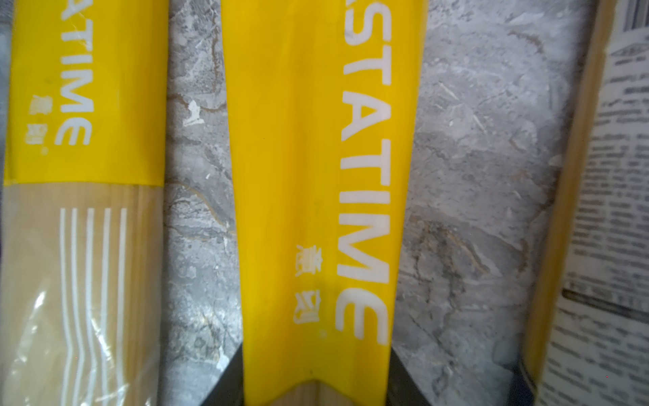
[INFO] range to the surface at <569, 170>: 9.4 cm.
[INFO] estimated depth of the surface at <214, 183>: 12.1 cm.
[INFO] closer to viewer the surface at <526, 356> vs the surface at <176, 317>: The surface at <526, 356>.
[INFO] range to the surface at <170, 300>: 12.1 cm.
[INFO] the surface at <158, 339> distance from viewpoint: 11.4 cm.
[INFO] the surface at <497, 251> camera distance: 10.3 cm.
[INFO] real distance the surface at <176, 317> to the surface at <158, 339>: 1.1 cm.
